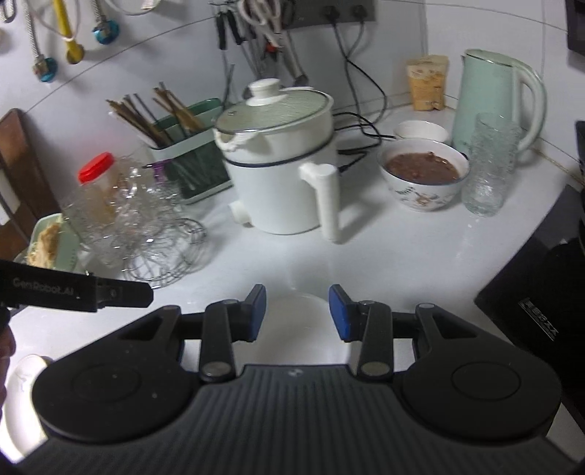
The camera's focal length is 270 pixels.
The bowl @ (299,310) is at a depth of 11 inches.
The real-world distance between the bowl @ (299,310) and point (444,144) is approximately 14 inches.
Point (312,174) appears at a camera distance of 12 inches.
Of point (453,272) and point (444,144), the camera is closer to point (453,272).
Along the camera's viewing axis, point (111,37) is 13 inches out.
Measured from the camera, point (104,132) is 18 inches away.
